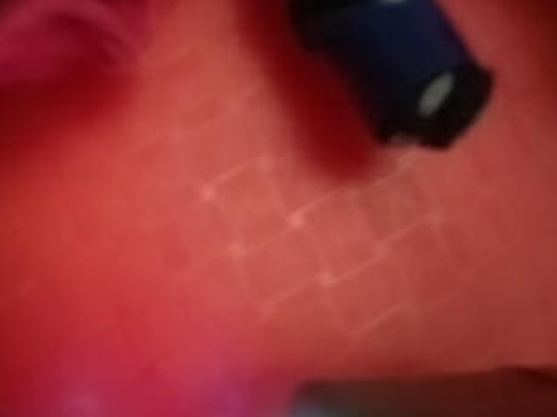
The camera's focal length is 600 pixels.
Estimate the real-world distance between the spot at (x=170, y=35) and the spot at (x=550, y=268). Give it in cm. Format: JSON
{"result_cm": 5.5}

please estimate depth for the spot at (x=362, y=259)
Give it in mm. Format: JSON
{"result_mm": 74}

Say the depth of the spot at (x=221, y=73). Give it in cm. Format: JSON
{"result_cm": 7.4}

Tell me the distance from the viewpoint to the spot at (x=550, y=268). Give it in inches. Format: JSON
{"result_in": 3.1}

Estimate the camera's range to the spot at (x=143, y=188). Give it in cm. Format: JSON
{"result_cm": 7.0}

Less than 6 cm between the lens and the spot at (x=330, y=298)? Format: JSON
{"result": false}

